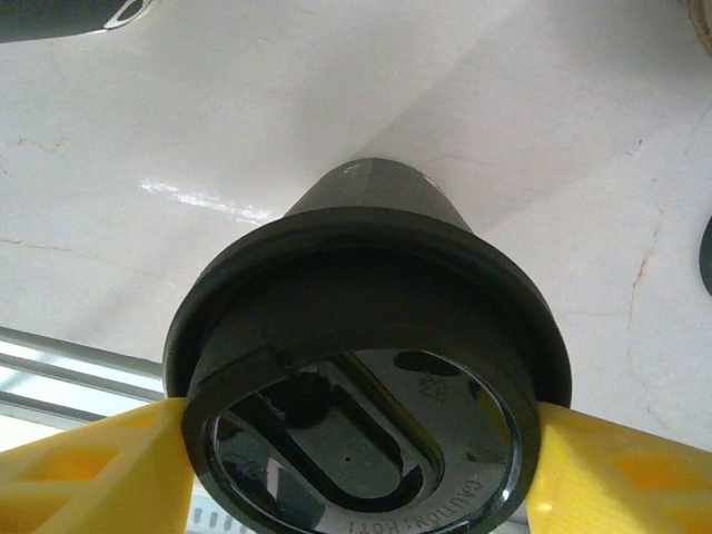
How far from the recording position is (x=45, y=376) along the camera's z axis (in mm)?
244

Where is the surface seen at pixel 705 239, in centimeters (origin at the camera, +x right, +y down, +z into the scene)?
(15.1, -1.2, 18.6)

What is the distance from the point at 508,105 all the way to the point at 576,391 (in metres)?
0.153

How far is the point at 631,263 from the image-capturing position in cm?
19.4

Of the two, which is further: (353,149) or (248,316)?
(353,149)

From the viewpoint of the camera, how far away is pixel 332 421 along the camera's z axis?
81 mm

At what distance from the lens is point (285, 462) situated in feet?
0.286

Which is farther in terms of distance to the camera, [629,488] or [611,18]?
[611,18]

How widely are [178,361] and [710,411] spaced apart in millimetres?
271

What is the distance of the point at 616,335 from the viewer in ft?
0.695

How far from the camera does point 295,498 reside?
93mm

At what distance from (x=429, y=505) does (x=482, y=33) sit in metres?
0.153

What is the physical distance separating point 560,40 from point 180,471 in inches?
7.02

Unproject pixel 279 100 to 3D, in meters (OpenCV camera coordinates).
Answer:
(-0.029, -0.065, 0.171)

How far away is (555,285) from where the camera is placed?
0.661 ft

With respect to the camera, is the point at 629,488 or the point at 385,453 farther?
the point at 385,453

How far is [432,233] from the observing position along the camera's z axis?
0.077 m

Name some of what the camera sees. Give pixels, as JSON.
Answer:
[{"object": "coffee cup", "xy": [376, 206]}]
